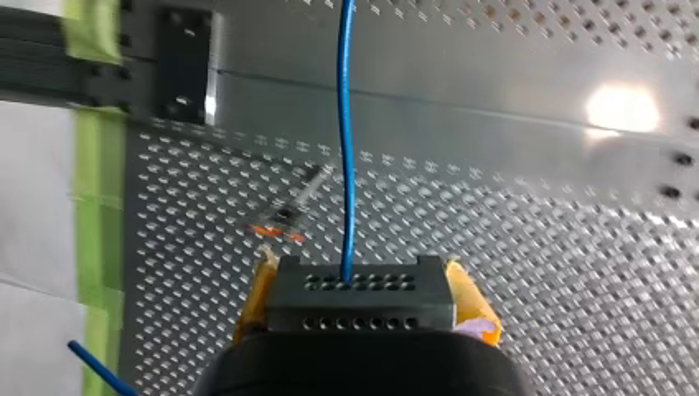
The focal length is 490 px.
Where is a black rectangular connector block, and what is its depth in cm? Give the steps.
Position in the image: (183, 38)
Opposite edges: (157, 64), (206, 66)
Apparent size = √((206 − 157)² + (66 − 64)²) = 49 px
True size ≈ 4.6 cm
Depth = focal length × true size / apparent size = 490 × 4.6 / 49 = 46.0 cm
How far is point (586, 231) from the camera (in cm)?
44.8
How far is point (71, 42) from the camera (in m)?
0.454
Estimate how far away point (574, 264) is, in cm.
45.8
